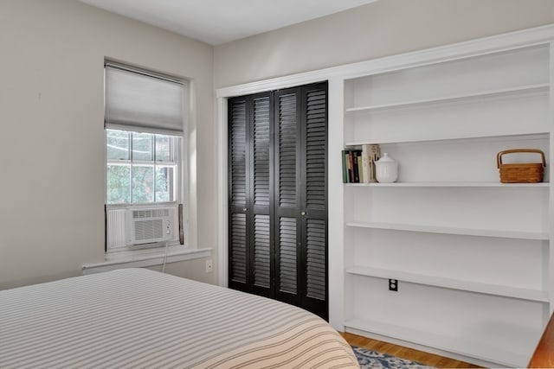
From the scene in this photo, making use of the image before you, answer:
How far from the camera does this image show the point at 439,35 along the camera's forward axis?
283 centimetres

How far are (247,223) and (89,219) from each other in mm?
1374

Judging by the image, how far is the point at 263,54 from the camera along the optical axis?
376 cm

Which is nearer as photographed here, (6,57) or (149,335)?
(149,335)

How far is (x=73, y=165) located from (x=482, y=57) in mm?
2947

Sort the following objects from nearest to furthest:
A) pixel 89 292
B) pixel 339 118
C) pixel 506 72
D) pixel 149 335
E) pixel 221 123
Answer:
pixel 149 335
pixel 89 292
pixel 506 72
pixel 339 118
pixel 221 123

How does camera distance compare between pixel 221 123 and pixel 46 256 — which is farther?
pixel 221 123

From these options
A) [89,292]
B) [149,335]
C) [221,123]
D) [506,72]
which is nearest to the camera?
[149,335]

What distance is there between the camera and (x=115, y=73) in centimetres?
338

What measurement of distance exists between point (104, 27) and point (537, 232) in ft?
11.1

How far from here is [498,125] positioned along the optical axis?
272 centimetres

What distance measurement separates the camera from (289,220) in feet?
11.8

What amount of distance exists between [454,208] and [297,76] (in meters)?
1.62

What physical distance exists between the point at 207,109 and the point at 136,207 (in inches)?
46.3

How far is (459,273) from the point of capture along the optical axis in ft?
9.47

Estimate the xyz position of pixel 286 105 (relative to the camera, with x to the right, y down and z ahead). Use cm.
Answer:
(8, -68, 359)

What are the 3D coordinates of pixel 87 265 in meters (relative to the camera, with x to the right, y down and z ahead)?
(-1.41, 0.60, 3.09)

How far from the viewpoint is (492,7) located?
2639 millimetres

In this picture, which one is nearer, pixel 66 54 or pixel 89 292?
pixel 89 292

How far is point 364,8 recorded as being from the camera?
317 cm

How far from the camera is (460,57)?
2725 mm

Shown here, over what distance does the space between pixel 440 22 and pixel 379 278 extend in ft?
6.30

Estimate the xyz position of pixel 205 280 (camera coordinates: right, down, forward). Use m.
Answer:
(-0.69, 0.92, 4.00)
